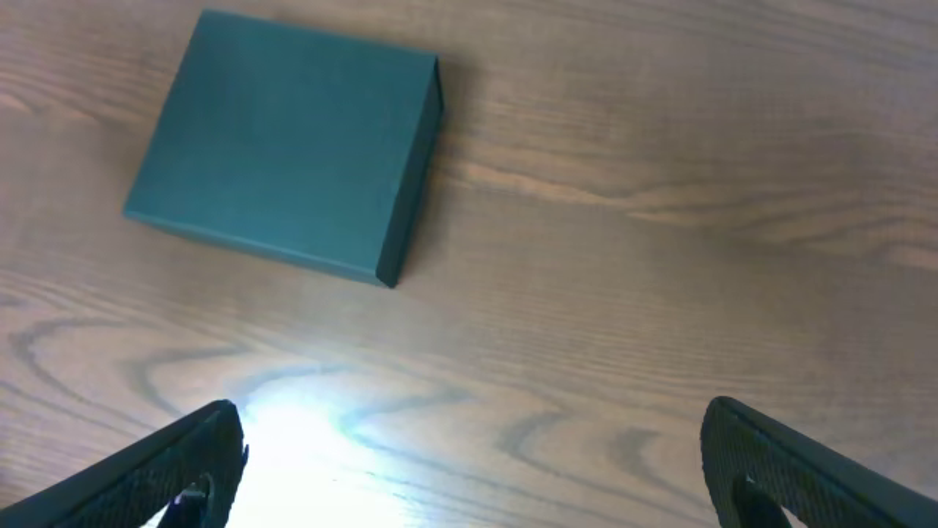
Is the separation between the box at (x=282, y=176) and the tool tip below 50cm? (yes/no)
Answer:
yes
